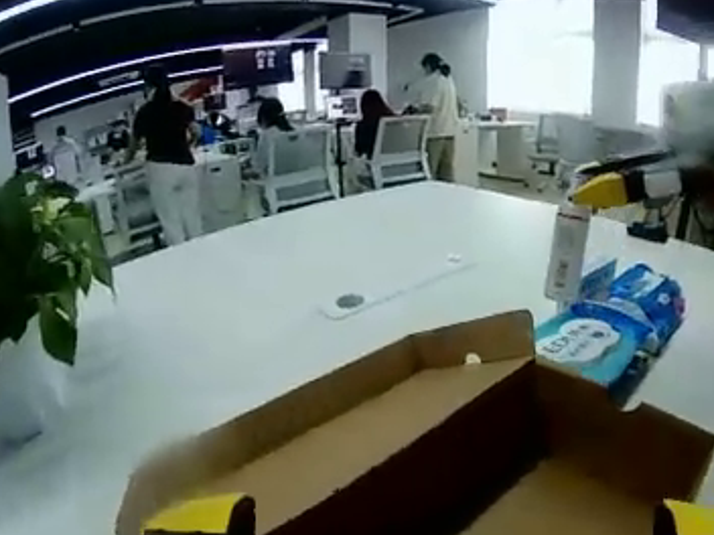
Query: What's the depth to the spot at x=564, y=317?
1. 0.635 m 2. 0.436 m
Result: 2
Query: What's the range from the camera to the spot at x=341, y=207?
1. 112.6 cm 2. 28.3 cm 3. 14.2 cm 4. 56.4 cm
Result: 1
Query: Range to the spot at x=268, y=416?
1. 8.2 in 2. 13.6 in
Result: 2
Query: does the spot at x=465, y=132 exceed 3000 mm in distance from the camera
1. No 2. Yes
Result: 2
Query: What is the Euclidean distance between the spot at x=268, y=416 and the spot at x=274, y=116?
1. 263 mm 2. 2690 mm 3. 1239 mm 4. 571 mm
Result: 2
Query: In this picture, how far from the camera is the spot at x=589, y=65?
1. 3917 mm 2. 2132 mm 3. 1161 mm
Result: 1
